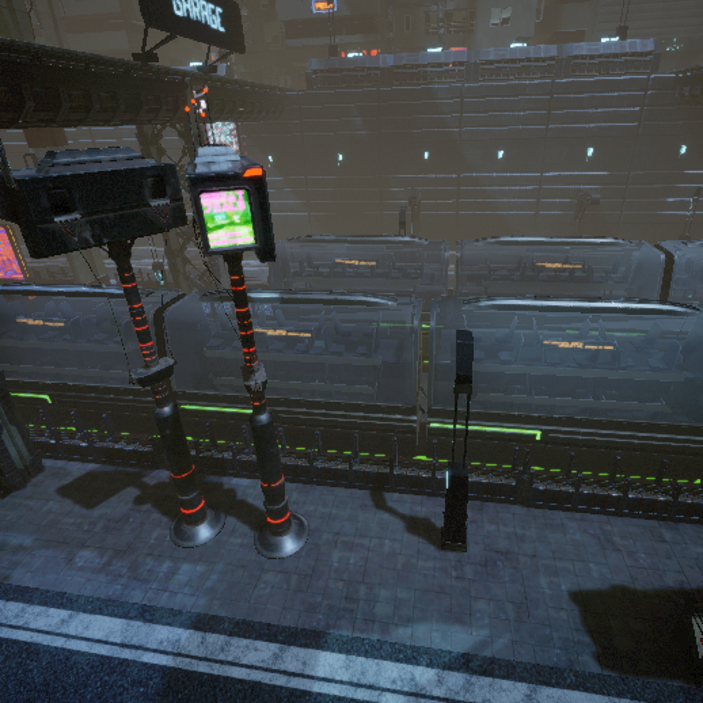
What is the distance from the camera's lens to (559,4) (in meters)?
35.6

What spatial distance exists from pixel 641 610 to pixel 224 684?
8.90 meters

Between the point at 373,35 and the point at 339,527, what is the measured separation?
4041 centimetres

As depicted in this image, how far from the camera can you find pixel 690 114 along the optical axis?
87.5 ft

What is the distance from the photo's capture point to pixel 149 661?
966 centimetres

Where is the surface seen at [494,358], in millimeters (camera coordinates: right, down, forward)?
(4489, 191, 13351)

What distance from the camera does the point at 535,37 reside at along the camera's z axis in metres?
39.5

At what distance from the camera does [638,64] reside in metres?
26.3

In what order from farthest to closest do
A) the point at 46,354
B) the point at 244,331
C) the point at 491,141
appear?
the point at 491,141 > the point at 46,354 > the point at 244,331

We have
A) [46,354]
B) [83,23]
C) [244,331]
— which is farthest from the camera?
[83,23]

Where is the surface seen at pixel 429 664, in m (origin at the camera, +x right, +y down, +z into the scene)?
(1.60, 6.24, 9.13)

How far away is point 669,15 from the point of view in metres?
32.2

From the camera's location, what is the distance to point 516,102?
28.4 meters

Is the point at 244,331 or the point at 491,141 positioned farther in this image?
the point at 491,141

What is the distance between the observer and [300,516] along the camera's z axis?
12.5m

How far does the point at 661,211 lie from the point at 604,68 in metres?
10.8

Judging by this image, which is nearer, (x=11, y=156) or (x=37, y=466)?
(x=37, y=466)

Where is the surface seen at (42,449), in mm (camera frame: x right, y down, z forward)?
(-10216, 3193, 15314)

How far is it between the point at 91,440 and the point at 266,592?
799cm

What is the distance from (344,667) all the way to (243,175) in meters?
9.52

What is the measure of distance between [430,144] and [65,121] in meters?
23.8

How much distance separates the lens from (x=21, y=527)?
42.6ft

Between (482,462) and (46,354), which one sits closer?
(482,462)
